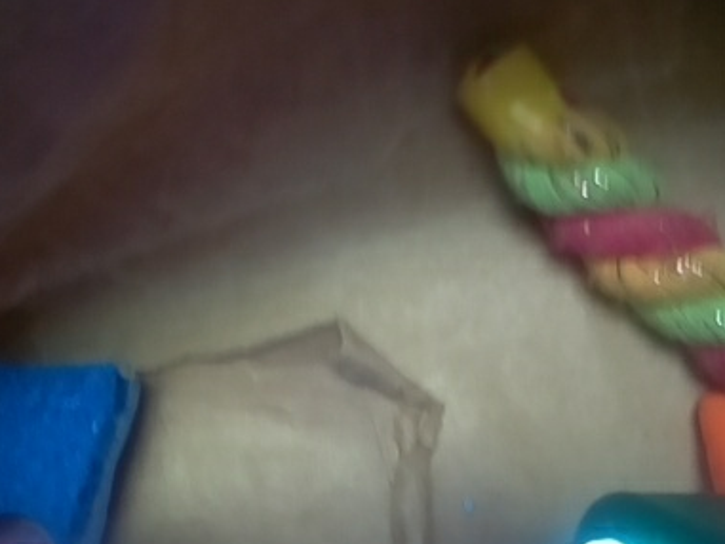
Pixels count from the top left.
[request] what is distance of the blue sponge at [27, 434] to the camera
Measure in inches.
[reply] 3.8 inches, roughly.
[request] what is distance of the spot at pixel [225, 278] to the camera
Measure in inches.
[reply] 4.6 inches, roughly.
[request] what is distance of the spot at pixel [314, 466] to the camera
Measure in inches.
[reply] 4.2 inches, roughly.
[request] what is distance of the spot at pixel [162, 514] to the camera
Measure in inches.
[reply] 4.2 inches, roughly.
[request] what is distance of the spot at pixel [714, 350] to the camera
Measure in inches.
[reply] 4.1 inches, roughly.
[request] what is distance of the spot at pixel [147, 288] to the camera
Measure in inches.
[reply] 4.6 inches, roughly.
